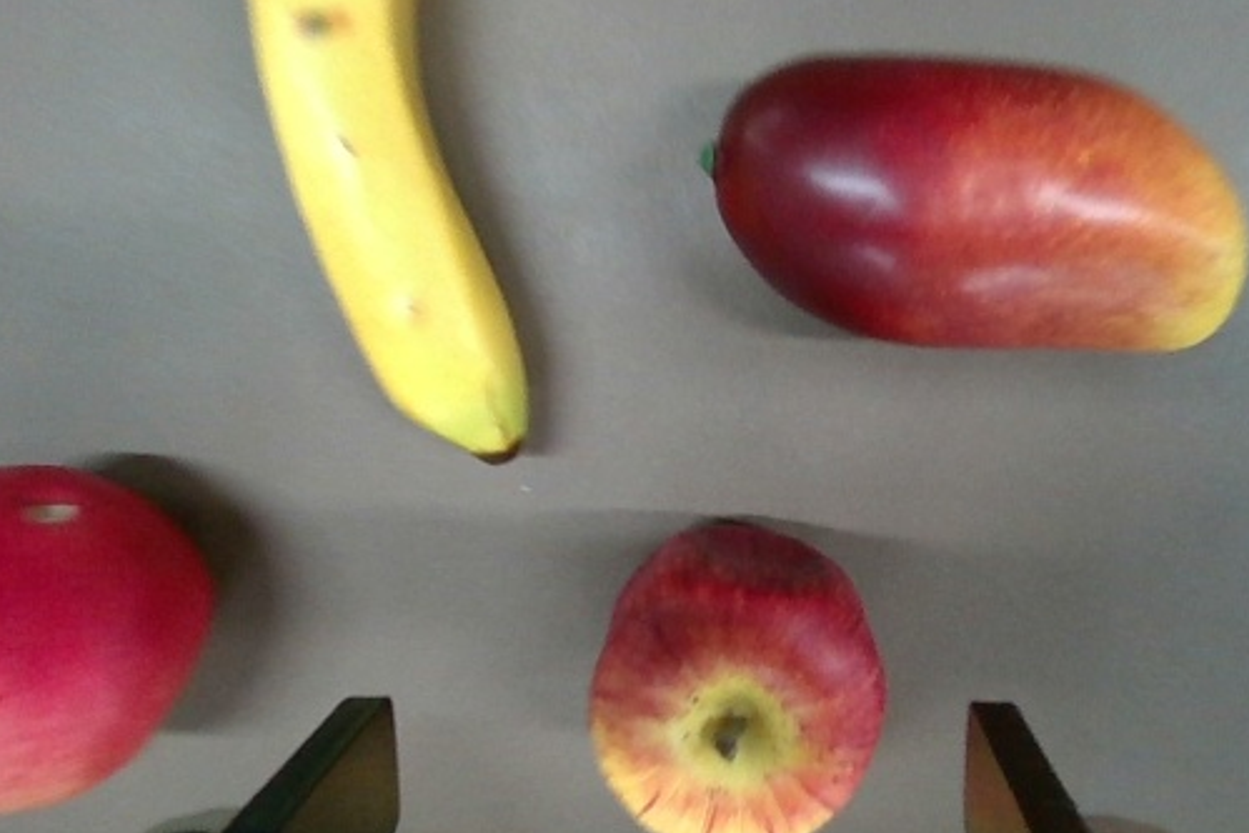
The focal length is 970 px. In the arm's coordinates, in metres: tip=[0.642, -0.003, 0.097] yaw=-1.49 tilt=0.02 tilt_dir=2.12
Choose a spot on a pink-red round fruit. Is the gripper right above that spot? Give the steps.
Pink-red round fruit: pixel (46, 641)
Going straight down, the gripper lands at: (696, 664)
Offset right in the picture: about -0.141 m
Offset up in the picture: about 0.005 m
Picture right, in the arm's axes = (cos(yaw), sin(yaw)) = (cos(-1.49), sin(-1.49)) = (0.081, -0.997)
Picture up, in the arm's axes = (-sin(yaw), cos(yaw)) = (0.997, 0.081)
Move = offset right * picture right + offset up * picture up = -0.141 * (0.081, -0.997) + 0.005 * (0.997, 0.081) = (-0.006, 0.141) m
Target = tip + move = (0.642, -0.003) + (-0.006, 0.141) = (0.636, 0.138) m
Length of the move = sqrt((-0.006)^2 + 0.141^2) = 0.141 m
Lined up (within 0.02 m)? 0.141 >= 0.02, so no
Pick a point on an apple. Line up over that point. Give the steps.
Apple: pixel (737, 684)
Going straight down, the gripper lands at: (696, 664)
Offset right in the picture: about 0.009 m
Offset up in the picture: about -0.005 m
Picture right, in the arm's axes = (cos(yaw), sin(yaw)) = (cos(-1.49), sin(-1.49)) = (0.081, -0.997)
Picture up, in the arm's axes = (-sin(yaw), cos(yaw)) = (0.997, 0.081)
Move = offset right * picture right + offset up * picture up = 0.009 * (0.081, -0.997) + (-0.005) * (0.997, 0.081) = (-0.004, -0.009) m
Target = tip + move = (0.642, -0.003) + (-0.004, -0.009) = (0.638, -0.012) m
Length of the move = sqrt((-0.004)^2 + (-0.009)^2) = 0.010 m
Lined up already (within 0.02 m)? 0.010 < 0.02, so yes
